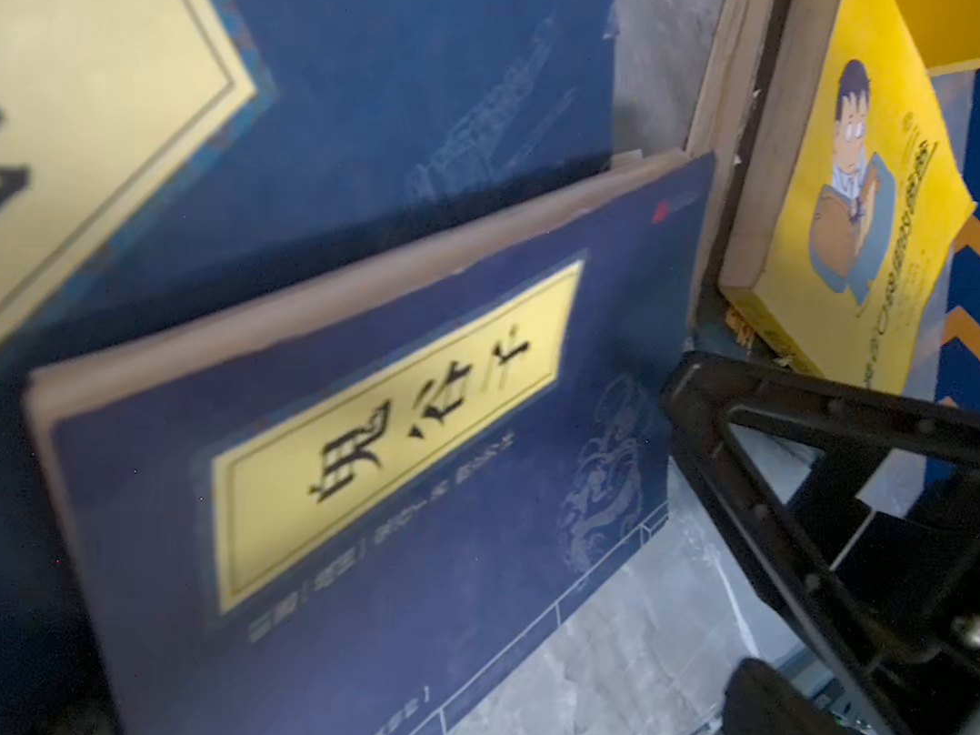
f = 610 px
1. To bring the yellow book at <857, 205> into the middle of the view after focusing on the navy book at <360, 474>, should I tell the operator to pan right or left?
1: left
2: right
2
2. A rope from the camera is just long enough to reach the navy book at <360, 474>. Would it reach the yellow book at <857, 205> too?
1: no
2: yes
1
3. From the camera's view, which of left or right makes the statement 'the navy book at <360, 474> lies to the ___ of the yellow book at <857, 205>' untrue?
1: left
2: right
2
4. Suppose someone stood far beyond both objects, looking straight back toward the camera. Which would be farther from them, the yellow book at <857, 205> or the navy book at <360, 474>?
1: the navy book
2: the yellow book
1
